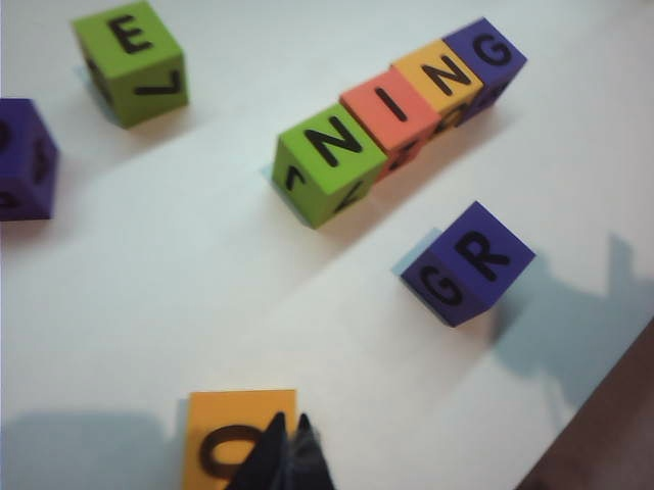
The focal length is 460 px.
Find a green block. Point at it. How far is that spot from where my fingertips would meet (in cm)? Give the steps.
Where the fingertips would meet: pixel (290, 432), depth ~ 9.5 cm
Green block: pixel (328, 160), depth ~ 28.4 cm
Ahead = object depth - fingertip depth = 28.4 - 9.5 = 18.9 cm
Right of the fingertips ~ 0.5 cm
Down from the fingertips ~ -9.0 cm
Distance = sqrt(ahead**2 + right**2 + down**2) = sqrt(18.9**2 + 0.5**2 + (-9.0)**2) = 20.9 cm
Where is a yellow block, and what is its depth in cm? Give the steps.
Location: (434, 70)
Edge pixels: (420, 48), (463, 113)
Apparent size = sqrt((463 - 420)**2 + (113 - 48)**2) = 78 px
Real size ~ 5.7 cm
Depth = focal length * real size / apparent size = 460 * 5.7 / 78 = 33.6 cm
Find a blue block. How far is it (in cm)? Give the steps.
Location: (466, 270)
Edge pixels: (430, 306), (507, 229)
Apparent size = sqrt((507 - 430)**2 + (306 - 229)**2) = 109 px
Real size ~ 7.0 cm
Depth = focal length * real size / apparent size = 460 * 7.0 / 109 = 29.5 cm
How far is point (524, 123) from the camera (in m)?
0.400
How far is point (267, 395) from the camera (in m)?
0.223
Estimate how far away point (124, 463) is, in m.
0.244
